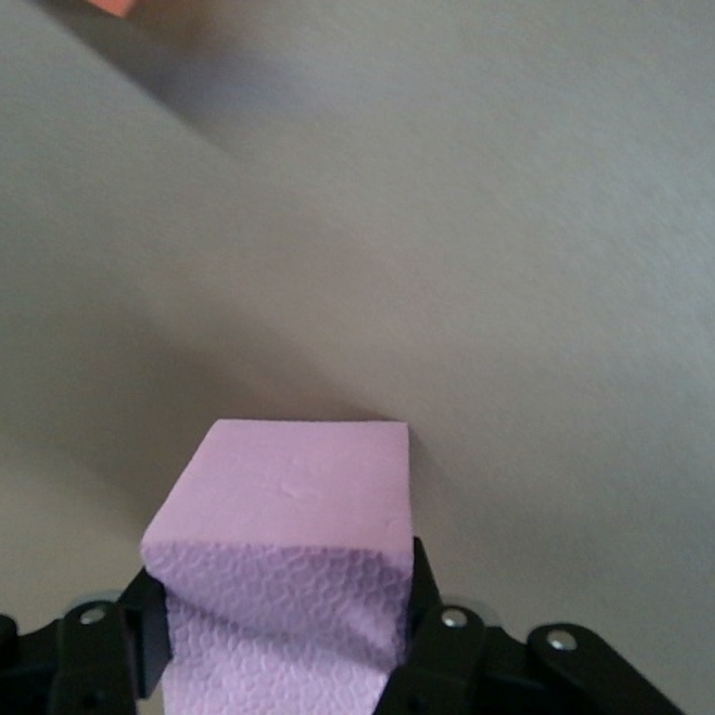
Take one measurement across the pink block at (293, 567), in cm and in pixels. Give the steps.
Actual span ≈ 5.6 cm
Edges: (146, 567), (411, 567)
Apparent span = 411 - 146 = 265 px
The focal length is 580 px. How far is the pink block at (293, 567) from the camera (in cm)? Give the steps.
Depth = focal length · actual span / apparent span = 580 · 5.6 / 265 = 12.3 cm
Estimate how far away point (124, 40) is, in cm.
14.9
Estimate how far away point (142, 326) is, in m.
0.173
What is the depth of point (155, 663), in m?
0.126
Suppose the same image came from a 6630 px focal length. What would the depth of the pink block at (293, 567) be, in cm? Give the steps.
Depth = focal length · actual span / apparent span = 6630 · 5.6 / 265 = 140.1 cm
